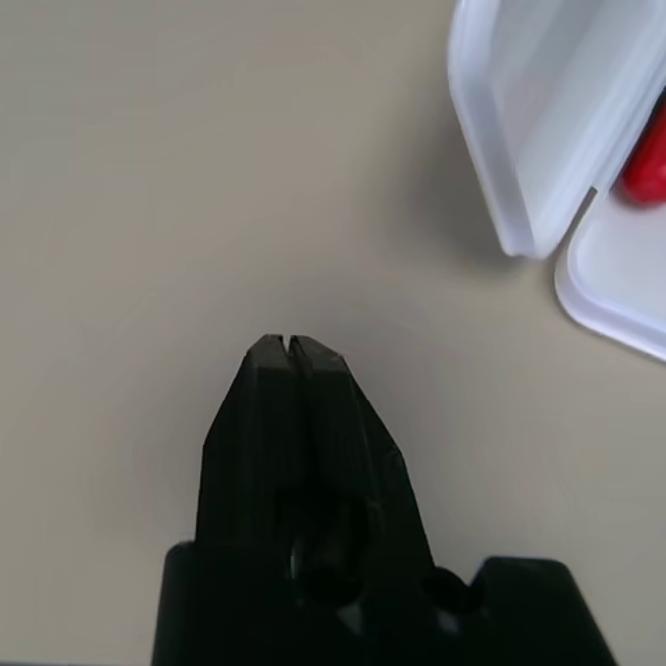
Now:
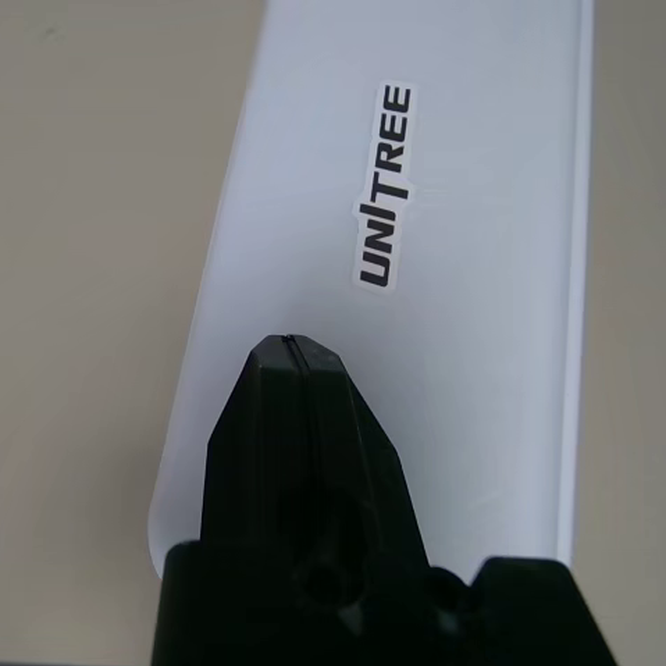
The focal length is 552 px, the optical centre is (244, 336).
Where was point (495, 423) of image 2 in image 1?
out of view
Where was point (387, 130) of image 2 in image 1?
out of view
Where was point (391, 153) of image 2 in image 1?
out of view
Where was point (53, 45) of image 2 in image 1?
out of view
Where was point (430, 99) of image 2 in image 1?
out of view
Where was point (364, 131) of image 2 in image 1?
out of view
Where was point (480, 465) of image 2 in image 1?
out of view
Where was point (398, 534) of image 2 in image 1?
on the gripper
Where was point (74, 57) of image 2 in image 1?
out of view
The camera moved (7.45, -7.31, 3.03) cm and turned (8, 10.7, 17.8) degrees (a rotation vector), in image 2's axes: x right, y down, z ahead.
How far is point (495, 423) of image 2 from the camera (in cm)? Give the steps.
Same point in image 1: out of view, so can't triangulate
Depth by eye ≈ 12.3 cm
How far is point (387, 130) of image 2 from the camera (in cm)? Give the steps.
Same point in image 1: out of view, so can't triangulate
Depth by eye ≈ 14.7 cm
